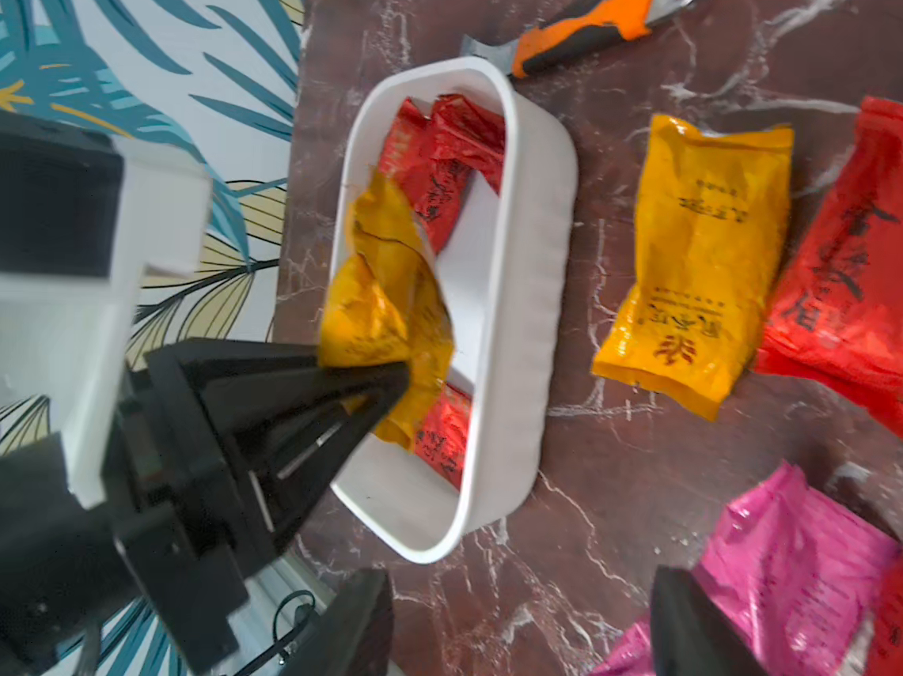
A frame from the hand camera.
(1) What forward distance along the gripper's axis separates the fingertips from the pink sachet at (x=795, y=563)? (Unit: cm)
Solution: about 6.2 centimetres
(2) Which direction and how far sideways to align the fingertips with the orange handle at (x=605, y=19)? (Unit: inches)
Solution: 1.7 inches to the right
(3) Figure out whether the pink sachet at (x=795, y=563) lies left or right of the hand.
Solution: right
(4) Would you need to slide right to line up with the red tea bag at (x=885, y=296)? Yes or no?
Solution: yes
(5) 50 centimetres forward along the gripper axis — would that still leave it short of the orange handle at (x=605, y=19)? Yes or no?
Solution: no
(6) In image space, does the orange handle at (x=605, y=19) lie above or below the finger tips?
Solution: above
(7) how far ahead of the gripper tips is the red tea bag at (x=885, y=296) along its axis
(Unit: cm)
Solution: about 8.8 centimetres
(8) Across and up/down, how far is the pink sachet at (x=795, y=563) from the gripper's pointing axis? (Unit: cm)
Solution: 9.4 centimetres to the right / 7.1 centimetres down
